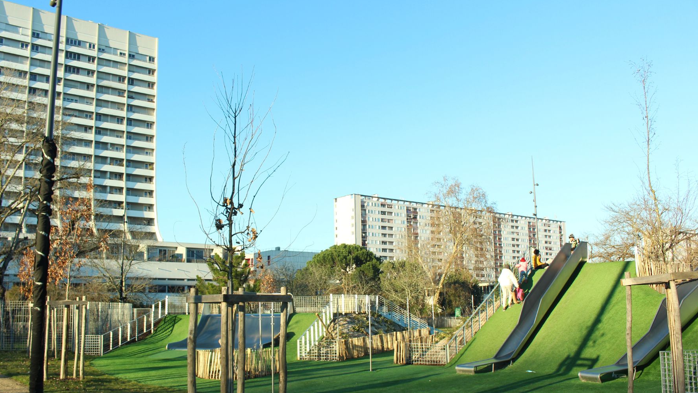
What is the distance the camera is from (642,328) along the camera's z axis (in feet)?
49.2

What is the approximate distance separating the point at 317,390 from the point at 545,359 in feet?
21.1

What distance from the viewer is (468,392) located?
474 inches

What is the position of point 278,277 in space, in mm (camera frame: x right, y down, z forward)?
(-7722, 8892, 61499)

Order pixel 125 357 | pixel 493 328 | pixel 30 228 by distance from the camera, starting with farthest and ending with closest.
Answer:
pixel 30 228 > pixel 125 357 > pixel 493 328

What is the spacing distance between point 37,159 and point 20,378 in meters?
21.7

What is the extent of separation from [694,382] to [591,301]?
24.9 ft

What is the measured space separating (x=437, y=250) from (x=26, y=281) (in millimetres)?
35491

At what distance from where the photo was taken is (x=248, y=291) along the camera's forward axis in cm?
3261

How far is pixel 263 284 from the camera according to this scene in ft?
157

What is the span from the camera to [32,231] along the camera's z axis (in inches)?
2748

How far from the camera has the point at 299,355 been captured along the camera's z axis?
76.8 feet

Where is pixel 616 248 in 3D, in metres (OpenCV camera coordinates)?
(13.90, 2.70, 29.18)

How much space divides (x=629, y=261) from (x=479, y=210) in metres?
29.6

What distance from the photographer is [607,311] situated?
653 inches

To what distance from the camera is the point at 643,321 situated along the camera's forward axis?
15331 millimetres

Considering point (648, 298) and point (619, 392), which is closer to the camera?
point (619, 392)

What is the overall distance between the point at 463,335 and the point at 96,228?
47.6m

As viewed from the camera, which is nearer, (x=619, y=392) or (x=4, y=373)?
(x=619, y=392)

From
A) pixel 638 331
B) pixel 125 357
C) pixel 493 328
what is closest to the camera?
pixel 638 331

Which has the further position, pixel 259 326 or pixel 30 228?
pixel 30 228

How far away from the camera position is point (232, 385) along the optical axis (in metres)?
9.12

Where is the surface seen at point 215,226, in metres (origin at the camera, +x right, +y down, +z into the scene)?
(-2.63, 0.60, 10.97)
